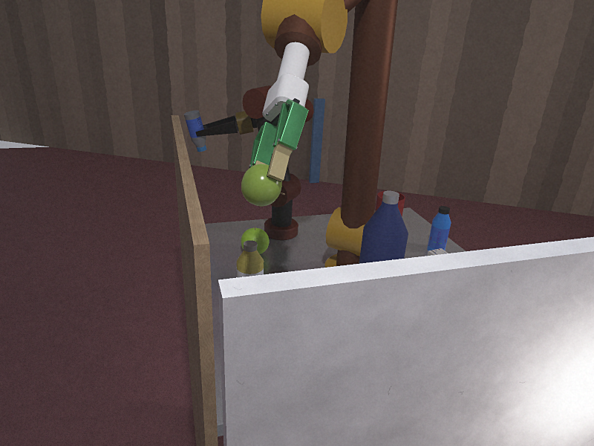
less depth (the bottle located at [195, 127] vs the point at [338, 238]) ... The point at [338, 238].
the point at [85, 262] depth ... 267.7cm.
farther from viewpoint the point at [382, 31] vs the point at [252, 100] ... The point at [252, 100].
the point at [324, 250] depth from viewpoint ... 126.2cm.
